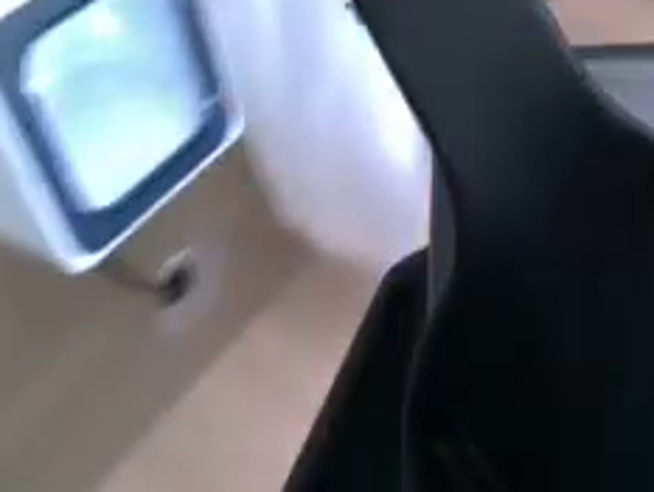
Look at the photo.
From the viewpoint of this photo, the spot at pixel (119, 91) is 32 centimetres away.
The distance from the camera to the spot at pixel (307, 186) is 55 centimetres.
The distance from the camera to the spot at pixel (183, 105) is 34 centimetres.
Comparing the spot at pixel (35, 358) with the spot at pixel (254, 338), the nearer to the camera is the spot at pixel (35, 358).
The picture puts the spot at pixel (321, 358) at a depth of 58 centimetres.
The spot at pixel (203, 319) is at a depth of 55 centimetres.
